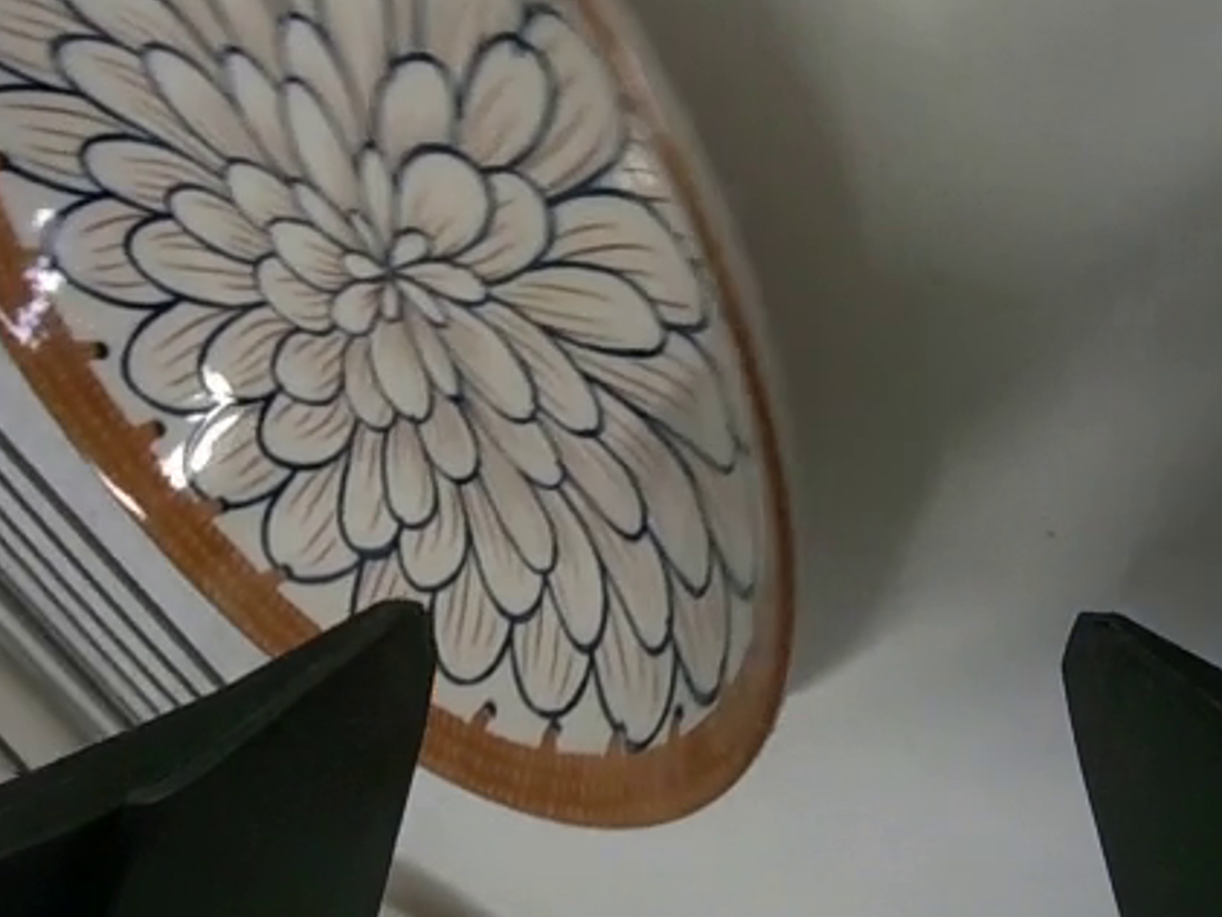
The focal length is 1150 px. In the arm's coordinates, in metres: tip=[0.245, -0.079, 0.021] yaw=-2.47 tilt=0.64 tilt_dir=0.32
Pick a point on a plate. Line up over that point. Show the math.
Plate: at (306, 166)
Going straight down, the gripper lands at: (876, 503)
Gap right in the picture ≈ -0.115 m
Gap up in the picture ≈ 0.029 m
Picture right, in the arm's axes = (cos(yaw), sin(yaw)) = (cos(-2.47), sin(-2.47)) = (-0.783, -0.622)
Picture up, in the arm's axes = (-sin(yaw), cos(yaw)) = (0.622, -0.783)
Move = gap right * picture right + gap up * picture up = -0.115 * (-0.783, -0.622) + 0.029 * (0.622, -0.783) = (0.108, 0.049) m
Goal = tip + move = (0.245, -0.079) + (0.108, 0.049) = (0.353, -0.030) m
Length of the move = sqrt(0.108^2 + 0.049^2) = 0.119 m
Lined up already (within 0.02 m)? 0.119 >= 0.02, so no
